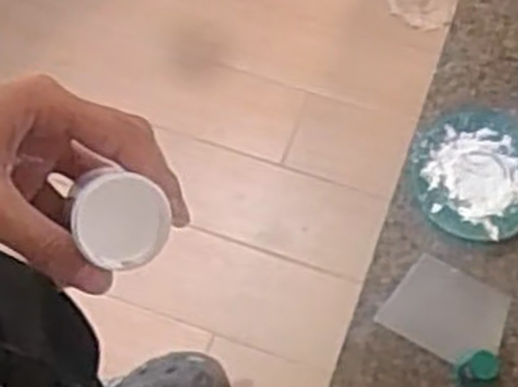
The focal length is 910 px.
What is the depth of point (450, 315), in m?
1.061
